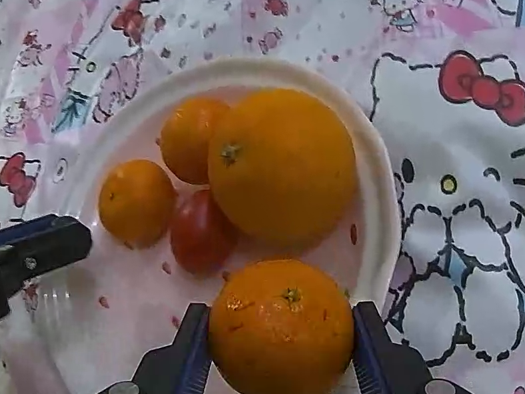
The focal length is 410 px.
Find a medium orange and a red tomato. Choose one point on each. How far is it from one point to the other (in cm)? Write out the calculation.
Medium orange: at (184, 138), depth ≈ 19.2 cm
Red tomato: at (203, 234), depth ≈ 18.2 cm
Offset across the image ≈ 4.7 cm
Depth offset = 19.2 - 18.2 = 1.0 cm
Distance = sqrt(offset across the image^2 + depth offset^2) = sqrt(4.7^2 + 1.0^2) = 4.8 cm
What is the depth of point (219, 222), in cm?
18.2
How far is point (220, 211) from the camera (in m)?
0.18
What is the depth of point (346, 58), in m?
0.20
